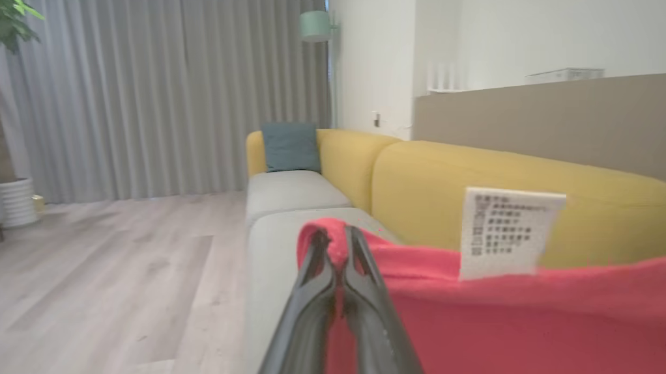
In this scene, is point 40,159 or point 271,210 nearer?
point 271,210

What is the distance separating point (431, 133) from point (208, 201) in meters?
2.294

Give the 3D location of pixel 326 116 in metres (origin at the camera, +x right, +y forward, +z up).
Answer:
(-0.070, 3.634, 0.785)

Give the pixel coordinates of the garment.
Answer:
(539, 350)

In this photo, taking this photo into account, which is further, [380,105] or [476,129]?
[380,105]

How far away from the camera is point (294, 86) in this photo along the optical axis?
3.508 m

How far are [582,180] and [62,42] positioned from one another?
158.91 inches

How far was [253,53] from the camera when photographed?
132.58 inches

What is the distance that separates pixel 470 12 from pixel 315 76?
81.67 inches

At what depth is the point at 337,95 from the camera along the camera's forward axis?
327.6 cm

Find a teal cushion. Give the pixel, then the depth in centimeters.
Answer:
(290, 146), 264.4 centimeters

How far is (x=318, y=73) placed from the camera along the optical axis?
11.637ft

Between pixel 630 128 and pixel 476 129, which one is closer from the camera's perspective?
pixel 630 128

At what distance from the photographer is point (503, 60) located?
148.1 cm

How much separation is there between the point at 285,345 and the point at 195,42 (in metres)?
3.741

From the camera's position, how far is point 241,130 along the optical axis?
3.456 m

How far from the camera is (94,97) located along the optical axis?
3092mm

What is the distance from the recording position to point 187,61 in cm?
323.3

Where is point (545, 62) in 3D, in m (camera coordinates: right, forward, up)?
(0.842, 1.261, 0.494)
